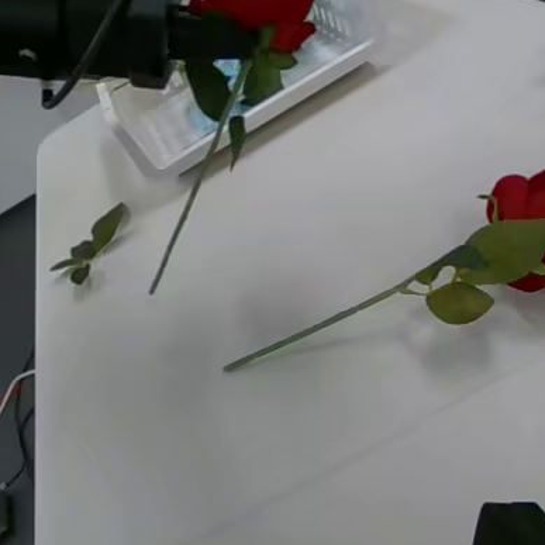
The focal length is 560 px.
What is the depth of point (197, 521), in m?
0.409
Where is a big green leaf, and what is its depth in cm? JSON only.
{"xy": [455, 303], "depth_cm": 38.7}
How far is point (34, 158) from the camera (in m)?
2.619
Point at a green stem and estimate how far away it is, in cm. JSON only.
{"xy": [400, 287], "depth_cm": 45.9}
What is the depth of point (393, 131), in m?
0.617
